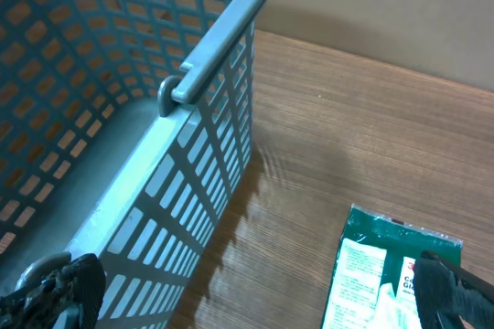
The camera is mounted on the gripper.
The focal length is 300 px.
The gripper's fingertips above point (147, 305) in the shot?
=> yes
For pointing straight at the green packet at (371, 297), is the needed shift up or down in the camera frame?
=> down
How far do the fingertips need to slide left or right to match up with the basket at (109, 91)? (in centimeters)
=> left: 22.7cm
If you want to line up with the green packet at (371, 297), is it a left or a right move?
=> right
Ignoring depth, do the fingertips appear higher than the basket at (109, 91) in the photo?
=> no
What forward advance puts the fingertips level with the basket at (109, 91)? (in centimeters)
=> ~37.5cm
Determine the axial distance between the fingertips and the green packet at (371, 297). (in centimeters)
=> ~16.2cm
